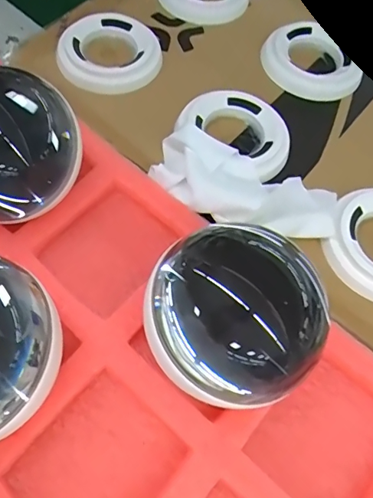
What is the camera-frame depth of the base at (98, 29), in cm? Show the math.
Opposite edges: (56, 54), (162, 54)
Physical span across the line of sight ≈ 7.5 cm
Span in the image = 162 - 56 = 106 px
Focal length ≈ 450 px
Distance = focal length × physical span / span in the image = 450 × 7.5 / 106 = 31.8 cm
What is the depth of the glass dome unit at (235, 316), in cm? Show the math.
Opposite edges: (143, 316), (329, 316)
Physical span across the line of sight ≈ 8.0 cm
Span in the image = 329 - 143 = 186 px
Distance = focal length × physical span / span in the image = 450 × 8.0 / 186 = 19.4 cm
